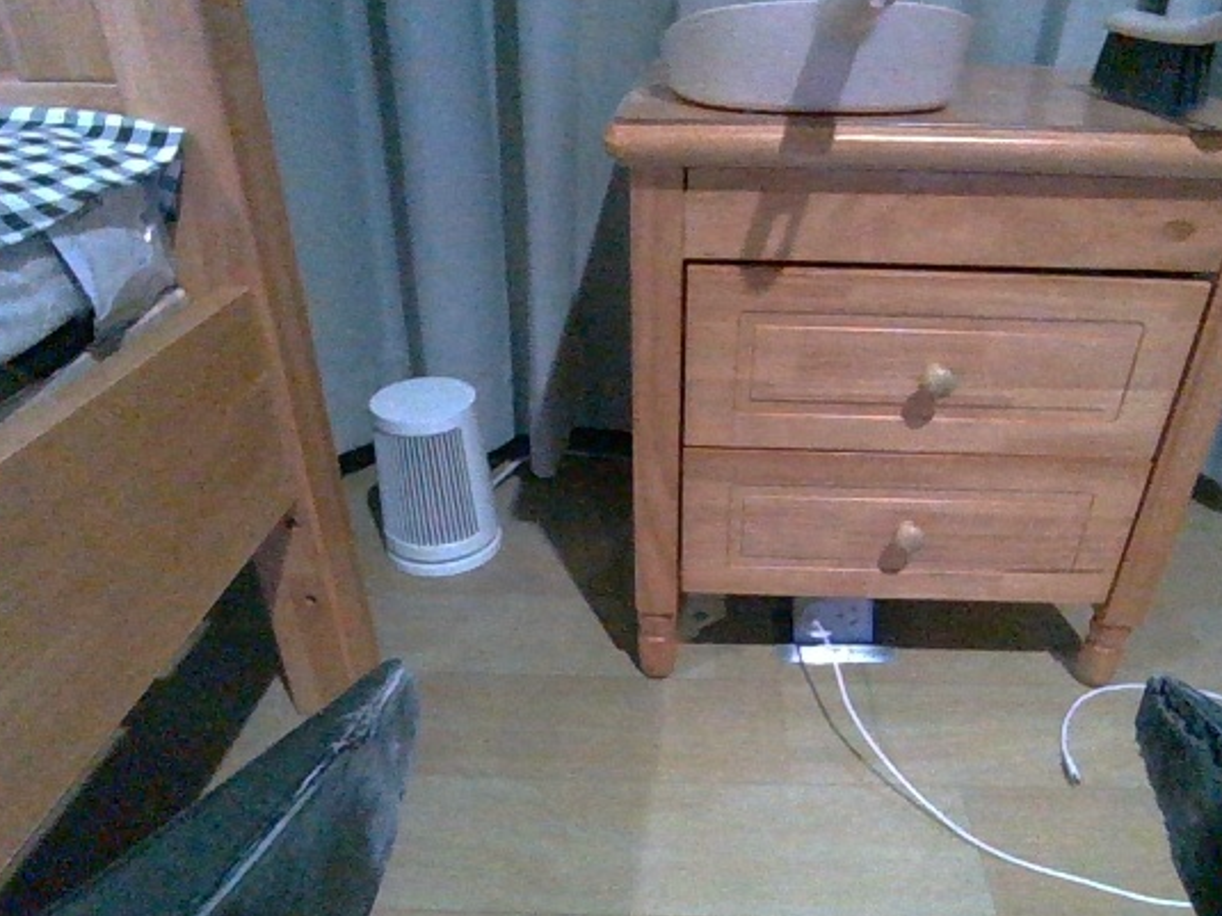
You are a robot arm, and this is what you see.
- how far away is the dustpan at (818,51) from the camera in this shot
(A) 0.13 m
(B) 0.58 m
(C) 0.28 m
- (B) 0.58 m
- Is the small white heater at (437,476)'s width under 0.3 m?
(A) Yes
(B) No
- (A) Yes
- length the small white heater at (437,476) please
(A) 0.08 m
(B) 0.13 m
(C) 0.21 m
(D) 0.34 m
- (C) 0.21 m
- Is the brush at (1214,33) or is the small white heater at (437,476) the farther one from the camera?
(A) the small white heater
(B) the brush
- (A) the small white heater
